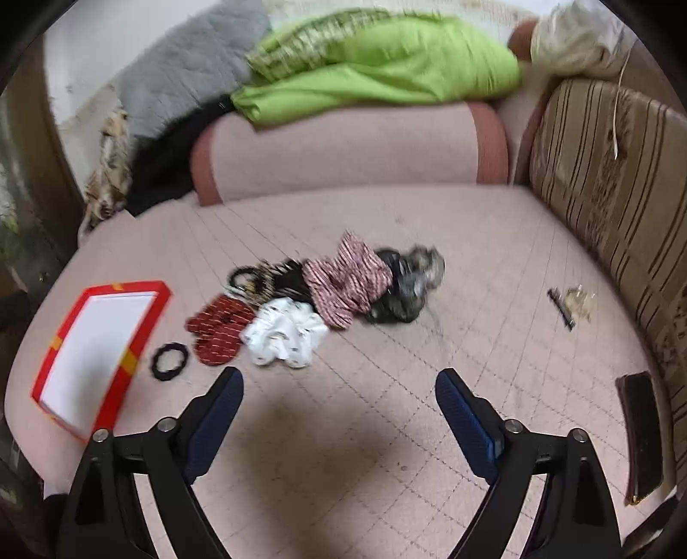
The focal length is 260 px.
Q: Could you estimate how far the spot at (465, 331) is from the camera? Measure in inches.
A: 10 inches.
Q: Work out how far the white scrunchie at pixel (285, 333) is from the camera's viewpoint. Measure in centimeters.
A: 23 centimeters.
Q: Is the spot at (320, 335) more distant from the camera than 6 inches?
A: Yes.
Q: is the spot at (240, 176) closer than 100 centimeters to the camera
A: Yes.
